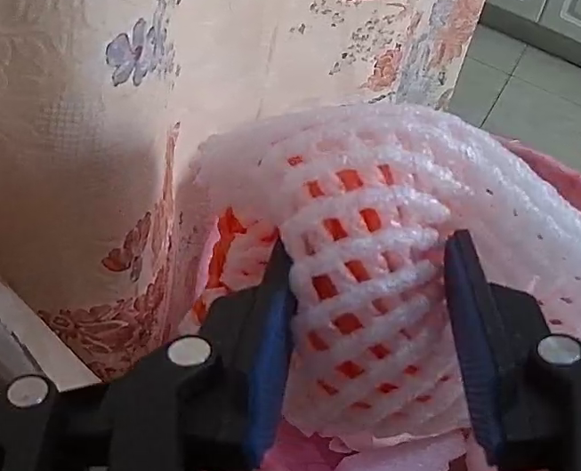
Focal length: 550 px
**Question:** Please compute the straight-line distance between the spot at pixel (213, 440) and the spot at pixel (498, 253). Give it in m.
**Answer:** 0.078 m

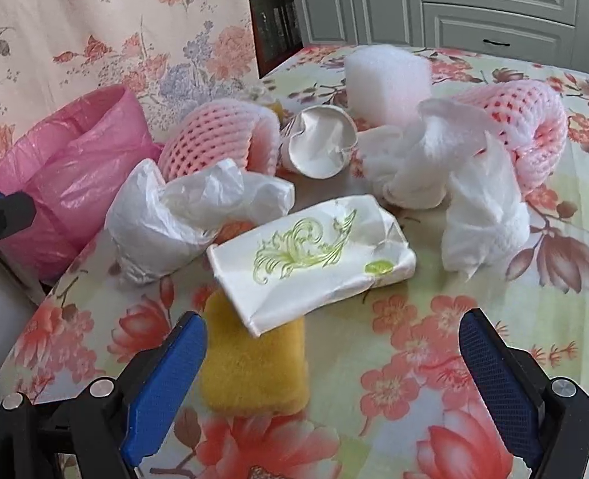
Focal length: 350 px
**Question:** Please compute the straight-line distance between the spot at pixel (524, 49) and the spot at pixel (296, 311). Give it in m.
**Answer:** 1.686 m

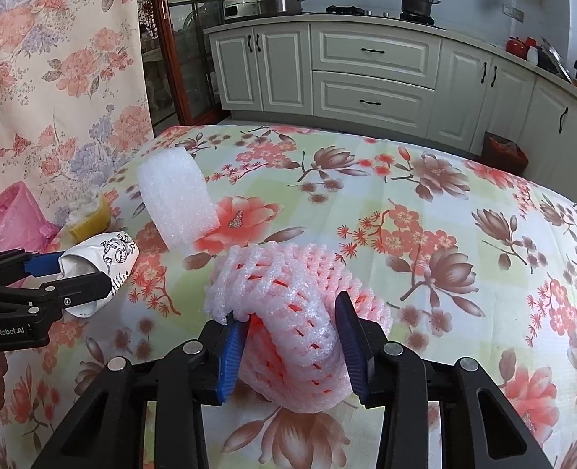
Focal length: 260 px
**Question:** Please compute the straight-line distance between the spot at pixel (252, 368) and the spot at pixel (91, 208). Give it in m.
**Answer:** 0.249 m

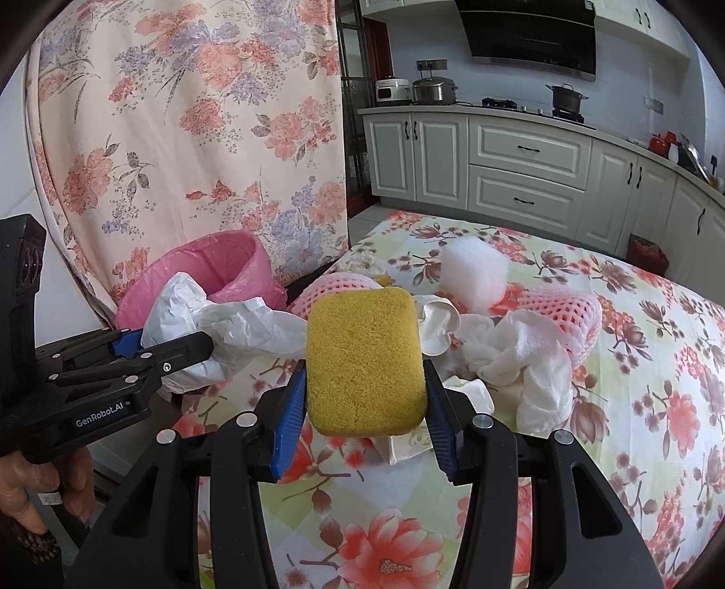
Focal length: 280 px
**Question:** Please compute the straight-line distance between the spot at pixel (137, 360) and the spot at pixel (325, 292). Give it in m.
**Answer:** 0.184 m

